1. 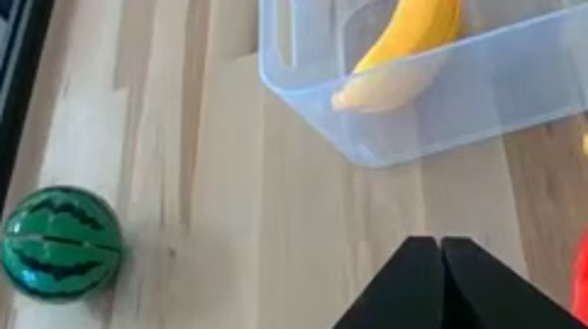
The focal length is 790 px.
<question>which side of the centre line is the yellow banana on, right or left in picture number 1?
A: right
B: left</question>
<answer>A: right</answer>
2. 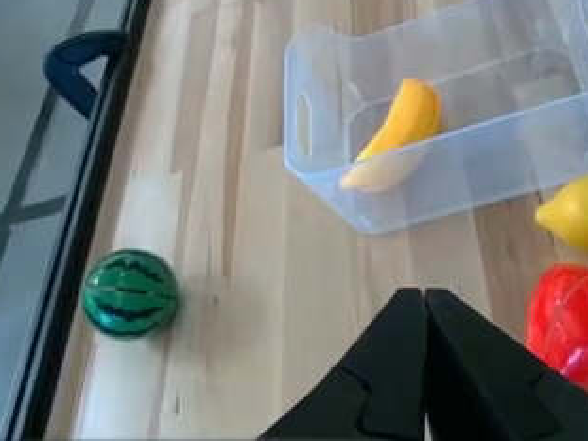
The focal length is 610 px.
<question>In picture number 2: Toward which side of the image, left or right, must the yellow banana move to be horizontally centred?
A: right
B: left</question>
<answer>B: left</answer>
